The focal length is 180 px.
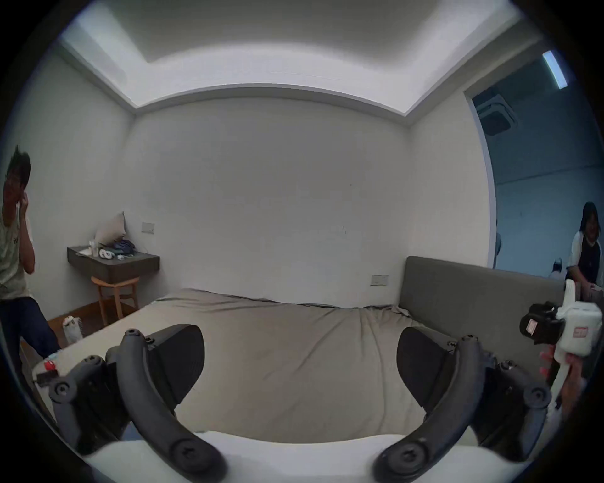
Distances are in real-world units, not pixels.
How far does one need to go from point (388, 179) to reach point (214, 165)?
1574 millimetres

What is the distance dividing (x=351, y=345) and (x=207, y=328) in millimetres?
796

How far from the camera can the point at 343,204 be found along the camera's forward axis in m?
1.449

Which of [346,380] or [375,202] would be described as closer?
[346,380]

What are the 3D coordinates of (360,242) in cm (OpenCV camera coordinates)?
(49.9, 0.0, 147.1)

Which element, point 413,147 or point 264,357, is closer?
point 264,357

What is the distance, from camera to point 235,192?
136.9 cm

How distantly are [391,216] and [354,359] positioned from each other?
1.244 metres

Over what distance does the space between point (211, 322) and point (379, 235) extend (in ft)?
4.765

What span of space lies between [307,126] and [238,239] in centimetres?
116.2

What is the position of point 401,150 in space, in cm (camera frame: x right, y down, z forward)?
(100.9, -93.1, 148.1)

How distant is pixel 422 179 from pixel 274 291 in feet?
5.474

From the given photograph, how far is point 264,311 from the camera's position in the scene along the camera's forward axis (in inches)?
47.49

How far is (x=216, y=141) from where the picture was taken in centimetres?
133.2

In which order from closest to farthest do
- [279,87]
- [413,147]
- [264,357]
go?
[264,357] → [279,87] → [413,147]

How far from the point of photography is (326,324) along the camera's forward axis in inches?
43.92

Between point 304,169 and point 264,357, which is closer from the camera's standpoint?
point 264,357

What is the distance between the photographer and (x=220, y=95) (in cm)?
126.4

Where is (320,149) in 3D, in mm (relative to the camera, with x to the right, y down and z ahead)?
(154, -807, 1415)

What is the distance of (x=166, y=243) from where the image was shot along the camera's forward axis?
1322mm

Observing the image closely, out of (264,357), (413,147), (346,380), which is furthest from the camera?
(413,147)

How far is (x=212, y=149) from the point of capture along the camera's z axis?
52.44 inches

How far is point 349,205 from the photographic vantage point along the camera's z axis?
1.453 metres
